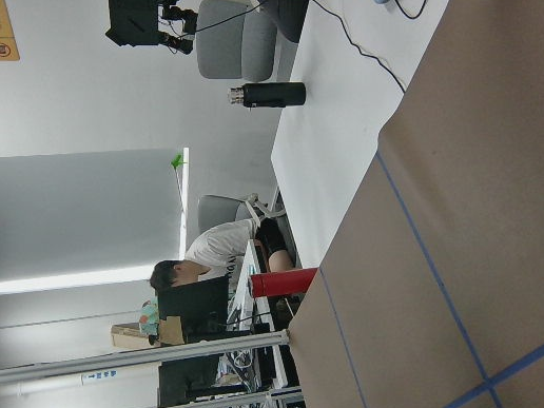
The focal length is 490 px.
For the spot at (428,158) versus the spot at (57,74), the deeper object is the spot at (57,74).
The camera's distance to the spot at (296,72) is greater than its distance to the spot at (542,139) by 3.3ft.
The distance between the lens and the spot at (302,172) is 5.0ft.
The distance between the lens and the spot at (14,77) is 8.8ft.
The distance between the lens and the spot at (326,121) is 4.3ft.
